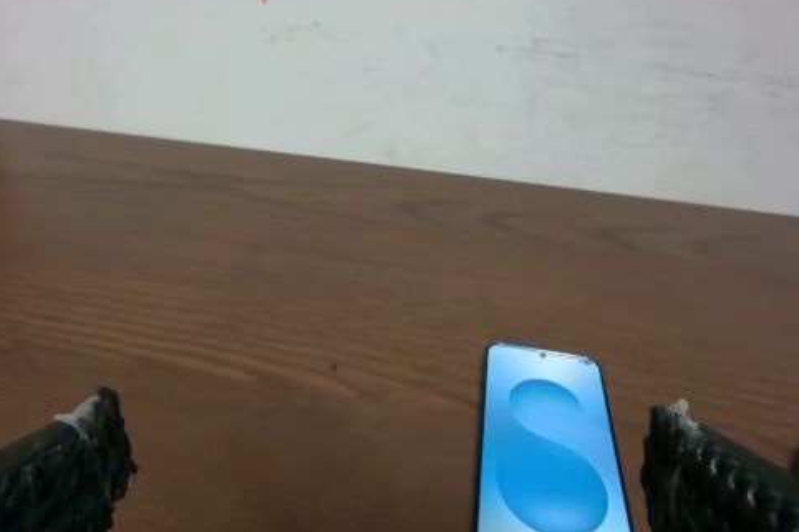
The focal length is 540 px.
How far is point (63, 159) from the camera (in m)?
0.560
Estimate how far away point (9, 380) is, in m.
0.306
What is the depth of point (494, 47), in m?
0.540
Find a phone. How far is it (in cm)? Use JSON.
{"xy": [552, 504], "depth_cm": 26.1}
